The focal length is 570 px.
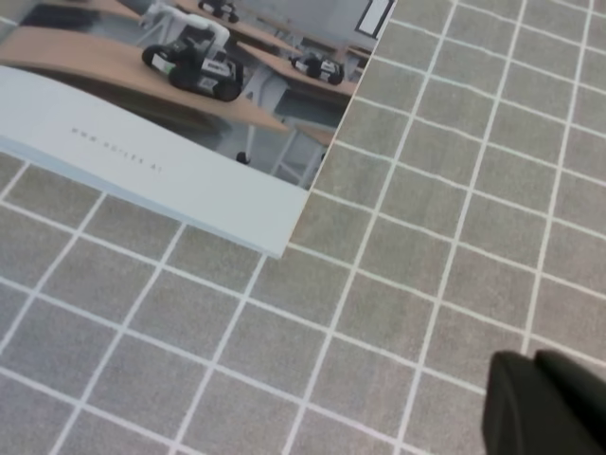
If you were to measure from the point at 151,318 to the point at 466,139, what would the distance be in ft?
0.736

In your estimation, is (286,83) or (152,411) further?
(286,83)

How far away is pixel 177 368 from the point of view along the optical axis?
284 mm

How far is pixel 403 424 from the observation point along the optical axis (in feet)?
0.931

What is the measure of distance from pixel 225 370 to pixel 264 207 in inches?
3.77

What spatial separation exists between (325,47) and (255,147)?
9.7 cm

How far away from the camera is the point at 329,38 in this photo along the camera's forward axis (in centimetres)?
39.6

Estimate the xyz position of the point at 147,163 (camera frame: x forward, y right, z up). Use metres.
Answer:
(0.333, -0.084, 0.046)

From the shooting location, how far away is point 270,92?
367 millimetres

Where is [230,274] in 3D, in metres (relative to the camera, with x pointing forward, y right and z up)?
(0.310, -0.034, -0.016)

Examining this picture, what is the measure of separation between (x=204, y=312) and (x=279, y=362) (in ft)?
0.154

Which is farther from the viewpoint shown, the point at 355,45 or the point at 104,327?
the point at 355,45

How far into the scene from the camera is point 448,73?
0.396 meters

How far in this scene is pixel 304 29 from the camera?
0.396 m

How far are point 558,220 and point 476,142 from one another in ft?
0.227

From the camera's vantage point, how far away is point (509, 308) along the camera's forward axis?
1.042 ft

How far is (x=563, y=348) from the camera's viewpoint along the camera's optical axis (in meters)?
0.310

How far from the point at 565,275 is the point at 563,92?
0.468 ft

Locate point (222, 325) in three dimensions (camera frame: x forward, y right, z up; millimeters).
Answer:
(296, -37, -42)

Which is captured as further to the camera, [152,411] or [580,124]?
[580,124]

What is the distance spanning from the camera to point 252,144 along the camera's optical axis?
1.141 feet
